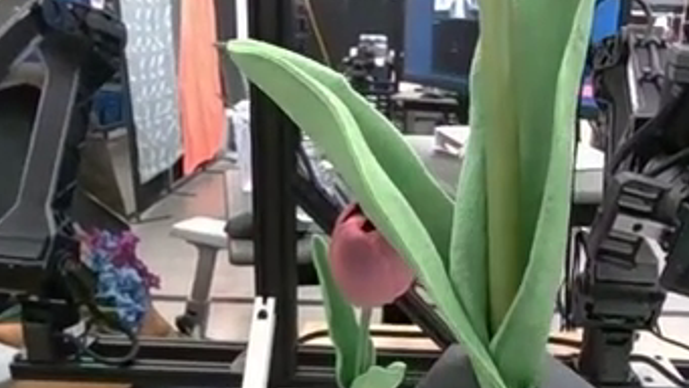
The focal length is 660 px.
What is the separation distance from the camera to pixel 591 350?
26.75 inches

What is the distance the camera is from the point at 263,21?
60.8cm

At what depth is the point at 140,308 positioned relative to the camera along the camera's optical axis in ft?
3.99

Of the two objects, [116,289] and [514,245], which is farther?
[116,289]

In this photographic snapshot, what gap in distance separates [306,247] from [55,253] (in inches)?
9.79

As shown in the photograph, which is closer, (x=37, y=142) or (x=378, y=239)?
(x=378, y=239)

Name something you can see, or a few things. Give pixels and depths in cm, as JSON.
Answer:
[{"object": "upright flower", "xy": [510, 138], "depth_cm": 9.4}]

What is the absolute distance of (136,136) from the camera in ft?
12.84

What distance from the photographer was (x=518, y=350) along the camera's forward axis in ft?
0.29

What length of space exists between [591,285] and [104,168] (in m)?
1.06

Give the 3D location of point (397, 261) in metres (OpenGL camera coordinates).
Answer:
(0.018, -0.023, -0.222)

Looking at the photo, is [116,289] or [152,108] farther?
[152,108]

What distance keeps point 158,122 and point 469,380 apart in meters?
4.22

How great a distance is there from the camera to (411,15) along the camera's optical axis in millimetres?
1507

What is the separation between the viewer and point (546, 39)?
0.10 metres

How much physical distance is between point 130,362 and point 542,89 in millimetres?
724

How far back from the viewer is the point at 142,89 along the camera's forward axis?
4004mm

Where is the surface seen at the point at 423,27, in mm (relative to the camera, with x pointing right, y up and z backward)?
(176, 358, -1448)
